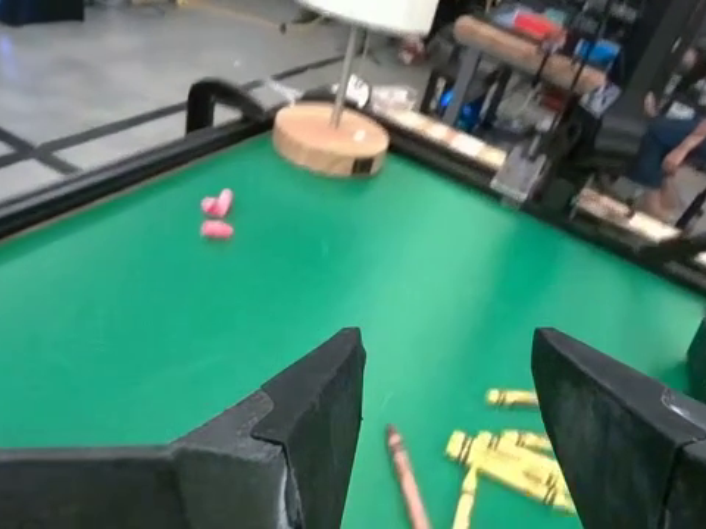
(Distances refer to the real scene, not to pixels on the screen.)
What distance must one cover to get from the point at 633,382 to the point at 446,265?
408 mm

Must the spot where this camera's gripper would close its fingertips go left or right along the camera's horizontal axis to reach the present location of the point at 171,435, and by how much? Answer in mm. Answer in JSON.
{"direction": "left", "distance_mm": 125}

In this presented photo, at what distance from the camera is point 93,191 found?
0.42 m

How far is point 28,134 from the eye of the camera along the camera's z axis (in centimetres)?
158.9

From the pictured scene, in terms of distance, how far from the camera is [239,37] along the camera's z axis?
282.7cm

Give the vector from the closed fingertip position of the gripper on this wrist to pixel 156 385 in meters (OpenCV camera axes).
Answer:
(-0.142, 0.055, 0.199)

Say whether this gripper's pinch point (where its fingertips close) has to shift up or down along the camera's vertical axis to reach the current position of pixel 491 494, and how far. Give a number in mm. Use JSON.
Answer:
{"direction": "down", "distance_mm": 127}

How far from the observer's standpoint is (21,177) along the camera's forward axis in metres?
1.43

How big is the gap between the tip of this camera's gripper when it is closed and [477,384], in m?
0.28

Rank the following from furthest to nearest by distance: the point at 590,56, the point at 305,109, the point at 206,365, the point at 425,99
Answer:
the point at 425,99, the point at 590,56, the point at 305,109, the point at 206,365

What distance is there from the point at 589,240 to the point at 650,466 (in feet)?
1.93

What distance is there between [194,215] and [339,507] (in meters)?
0.39

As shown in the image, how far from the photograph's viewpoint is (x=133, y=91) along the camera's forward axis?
198.0 centimetres

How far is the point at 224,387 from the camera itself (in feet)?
1.03

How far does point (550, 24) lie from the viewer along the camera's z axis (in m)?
1.71

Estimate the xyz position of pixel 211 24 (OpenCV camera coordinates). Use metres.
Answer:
(-0.821, -1.406, 2.888)

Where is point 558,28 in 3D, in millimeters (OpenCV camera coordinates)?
(749, -863, 1666)

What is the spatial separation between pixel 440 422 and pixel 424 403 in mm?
18

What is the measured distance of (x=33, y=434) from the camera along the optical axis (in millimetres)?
269

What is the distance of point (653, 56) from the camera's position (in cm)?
47.3

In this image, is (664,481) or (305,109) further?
(305,109)

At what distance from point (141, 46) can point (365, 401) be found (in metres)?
2.53

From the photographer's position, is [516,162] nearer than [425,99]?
Yes

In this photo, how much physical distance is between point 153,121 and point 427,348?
1.77 metres

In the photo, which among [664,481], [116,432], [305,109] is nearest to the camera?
[664,481]

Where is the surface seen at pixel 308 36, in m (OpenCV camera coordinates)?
(-0.288, -1.512, 3.204)

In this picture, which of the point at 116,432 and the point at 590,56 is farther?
the point at 590,56
